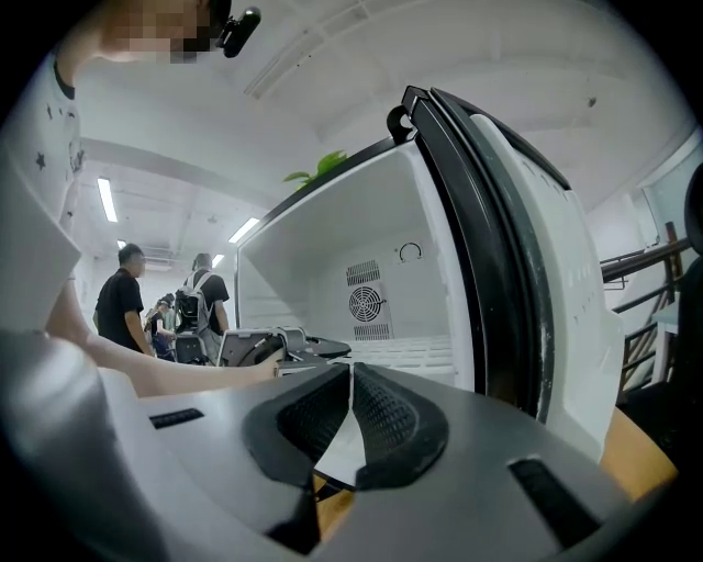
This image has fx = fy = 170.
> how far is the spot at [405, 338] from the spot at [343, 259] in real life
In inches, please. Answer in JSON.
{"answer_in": 9.3}
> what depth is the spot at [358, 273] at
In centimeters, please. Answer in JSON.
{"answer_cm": 39.5}
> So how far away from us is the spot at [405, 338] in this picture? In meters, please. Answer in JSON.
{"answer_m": 0.324}
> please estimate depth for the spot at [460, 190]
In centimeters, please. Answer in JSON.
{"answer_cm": 8.9}
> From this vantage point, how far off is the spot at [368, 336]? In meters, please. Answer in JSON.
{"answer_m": 0.369}
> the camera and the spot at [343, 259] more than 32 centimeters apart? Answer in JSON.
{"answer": true}
